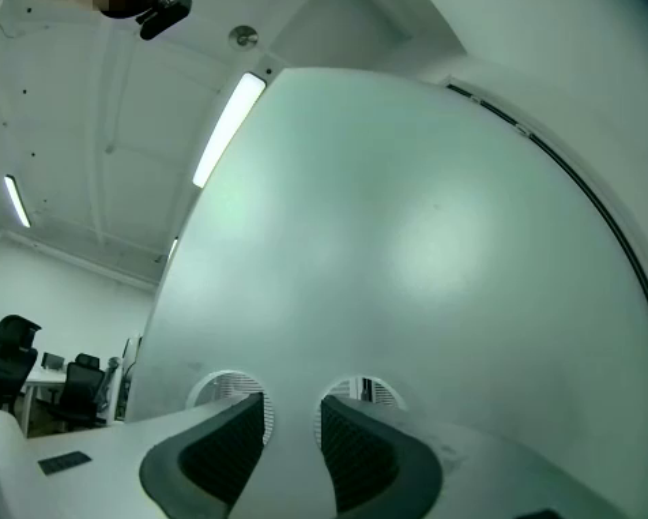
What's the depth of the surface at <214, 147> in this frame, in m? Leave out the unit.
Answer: 1.573
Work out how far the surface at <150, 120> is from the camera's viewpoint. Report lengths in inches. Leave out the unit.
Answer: 67.1
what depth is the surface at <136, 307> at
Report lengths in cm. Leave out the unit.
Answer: 321.3
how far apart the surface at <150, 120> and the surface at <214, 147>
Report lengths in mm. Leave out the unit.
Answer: 1226
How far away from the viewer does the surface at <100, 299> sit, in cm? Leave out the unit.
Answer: 269.7
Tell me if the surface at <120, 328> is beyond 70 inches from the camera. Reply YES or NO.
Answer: YES
